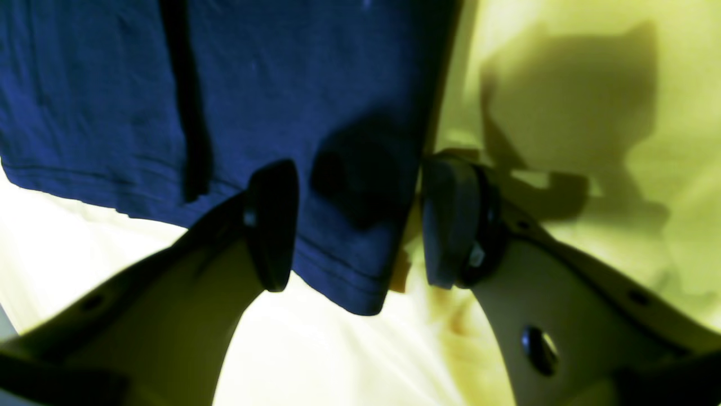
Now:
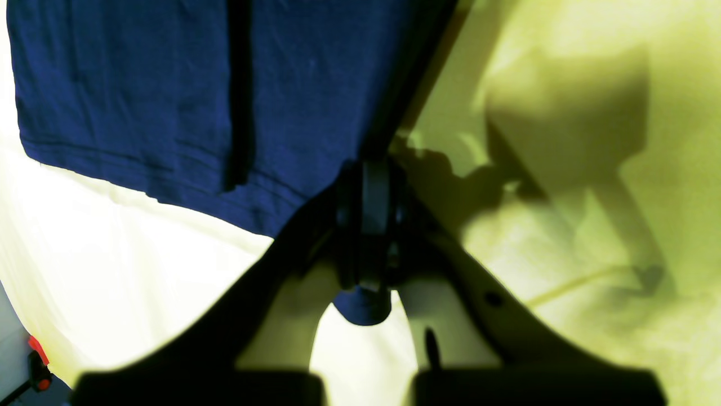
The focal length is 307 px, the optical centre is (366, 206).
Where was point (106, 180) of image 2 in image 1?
[77, 200]
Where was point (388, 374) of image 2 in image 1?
[368, 372]
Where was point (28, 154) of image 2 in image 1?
[10, 180]
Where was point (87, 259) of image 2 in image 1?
[75, 278]
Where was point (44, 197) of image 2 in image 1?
[27, 221]
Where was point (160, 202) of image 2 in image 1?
[130, 217]
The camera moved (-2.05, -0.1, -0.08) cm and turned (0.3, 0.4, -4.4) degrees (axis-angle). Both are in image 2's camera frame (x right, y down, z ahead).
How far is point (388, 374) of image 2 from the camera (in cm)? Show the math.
Same point in image 1: (368, 372)
Lens distortion: small
Without the rotation = (368, 372) rotated by (-0.3, -0.4, 4.4) degrees = (353, 374)
Shift in x = 353 − 388 = -35 px
Pixels from centre = 353 − 366 = -13 px
Depth = (focal length × move right − pixels from centre × move ahead) ÷ shift = (307 × (-2.05) − (-13) × (-0.08)) ÷ (-35) = (-629.35 − 1.04) ÷ (-35) = -630.39 ÷ (-35) = 18.0 cm
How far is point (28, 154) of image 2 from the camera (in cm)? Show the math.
Same point in image 1: (10, 180)
Lens distortion: too large to triangulate
Depth ≈ 26.1 cm
